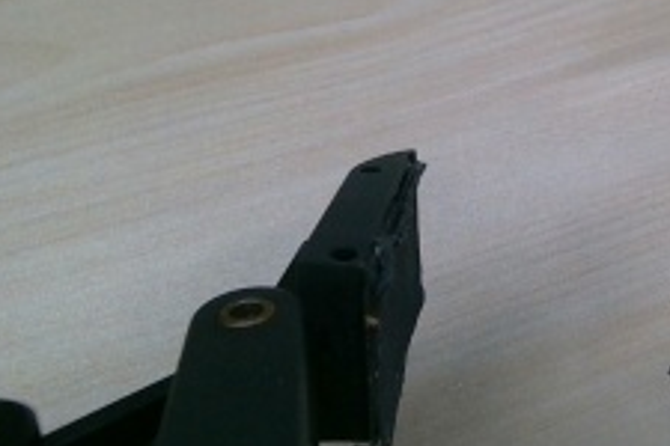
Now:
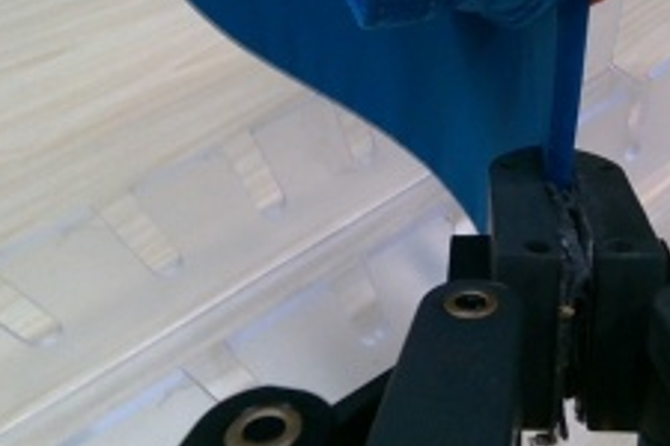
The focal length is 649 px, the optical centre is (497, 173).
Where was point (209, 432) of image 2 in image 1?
on the gripper
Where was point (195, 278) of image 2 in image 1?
out of view
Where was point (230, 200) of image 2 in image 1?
out of view
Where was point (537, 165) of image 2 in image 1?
moved
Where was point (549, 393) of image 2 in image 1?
on the gripper
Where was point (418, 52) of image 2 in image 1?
out of view
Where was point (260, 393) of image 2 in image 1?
on the gripper
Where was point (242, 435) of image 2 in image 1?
on the gripper
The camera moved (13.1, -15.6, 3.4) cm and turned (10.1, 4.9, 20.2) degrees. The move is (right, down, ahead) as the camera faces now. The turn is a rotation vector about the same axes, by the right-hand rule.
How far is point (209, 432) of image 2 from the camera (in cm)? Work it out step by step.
In image 1: it moves with the camera, so can't triangulate
Depth by eye ≈ 5.7 cm
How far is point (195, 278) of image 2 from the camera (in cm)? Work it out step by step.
In image 1: out of view, so can't triangulate
Depth by eye ≈ 22.1 cm
